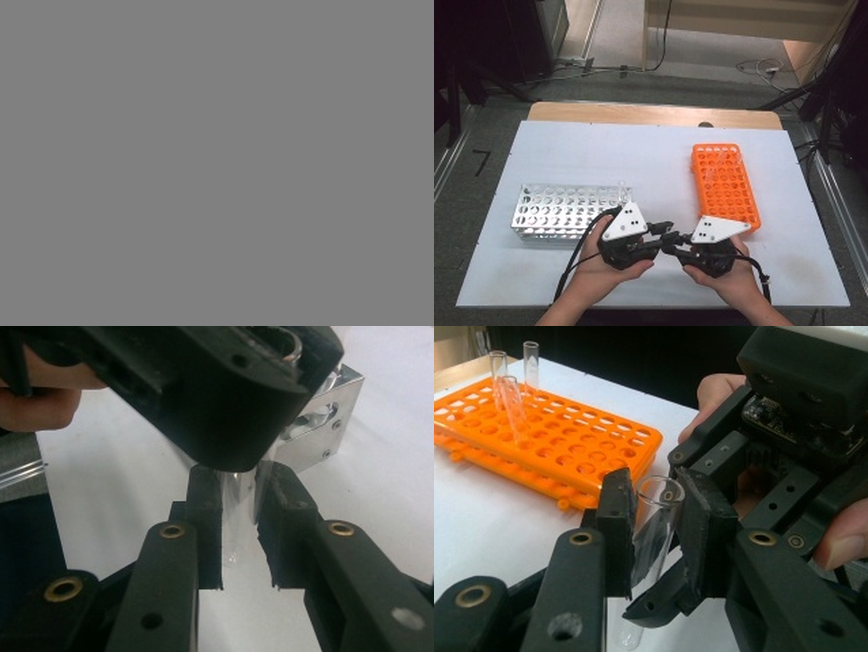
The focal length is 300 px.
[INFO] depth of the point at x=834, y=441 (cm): 11.7
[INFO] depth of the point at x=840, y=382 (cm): 9.1
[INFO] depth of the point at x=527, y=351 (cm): 28.9
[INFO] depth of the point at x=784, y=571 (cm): 6.3
